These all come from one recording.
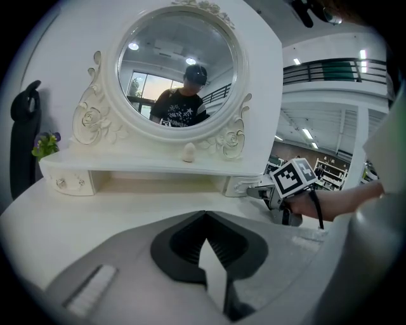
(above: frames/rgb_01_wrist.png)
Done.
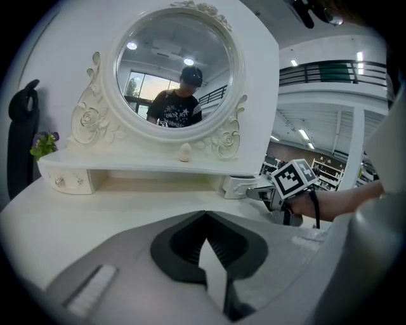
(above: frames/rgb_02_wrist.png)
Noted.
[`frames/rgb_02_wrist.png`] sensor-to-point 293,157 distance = 145.8 inches
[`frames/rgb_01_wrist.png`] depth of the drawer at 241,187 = 12.7 inches
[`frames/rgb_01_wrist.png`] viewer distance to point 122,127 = 8.8 inches
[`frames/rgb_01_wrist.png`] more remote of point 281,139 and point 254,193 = Point 281,139
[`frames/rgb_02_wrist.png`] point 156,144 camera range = 11.2 inches
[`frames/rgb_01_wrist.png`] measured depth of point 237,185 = 12.5 inches
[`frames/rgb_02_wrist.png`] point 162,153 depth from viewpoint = 11.7 inches
